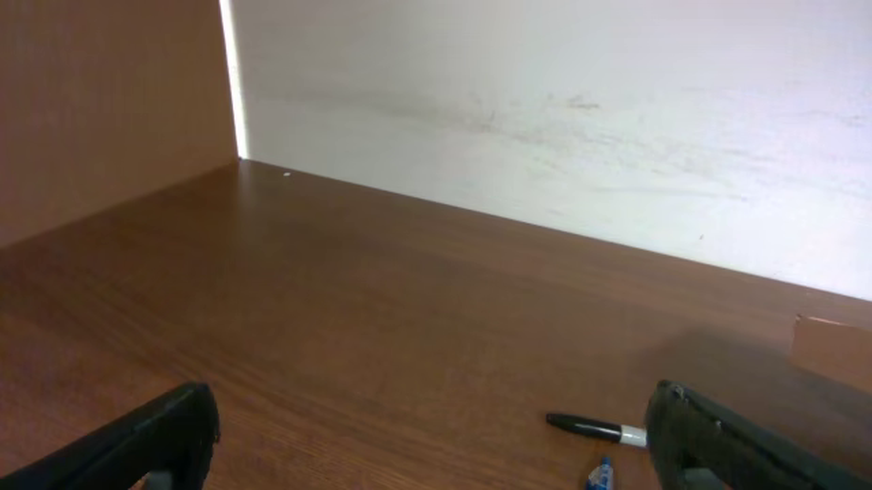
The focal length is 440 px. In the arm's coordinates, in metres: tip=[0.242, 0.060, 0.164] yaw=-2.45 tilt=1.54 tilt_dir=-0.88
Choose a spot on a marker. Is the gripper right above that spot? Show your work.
Marker: pixel (624, 434)
Going straight down, the gripper lands: below the image
Offset right in the image ≈ 0.150 m
Offset up in the image ≈ 0.142 m
Image right, in the arm's axes = (cos(yaw), sin(yaw)) = (cos(-2.45), sin(-2.45)) = (-0.770, -0.638)
Image up, in the arm's axes = (-sin(yaw), cos(yaw)) = (0.638, -0.770)
Move = offset right × image right + offset up × image up = 0.150 × (-0.770, -0.638) + 0.142 × (0.638, -0.770) = (-0.025, -0.205) m
New position = tip + move = (0.242, 0.060) + (-0.025, -0.205) = (0.217, -0.145) m
Distance to move = √((-0.025)² + (-0.205)²) = 0.207 m
Lined up (within 0.02 m)? 0.207 ≥ 0.02, so no
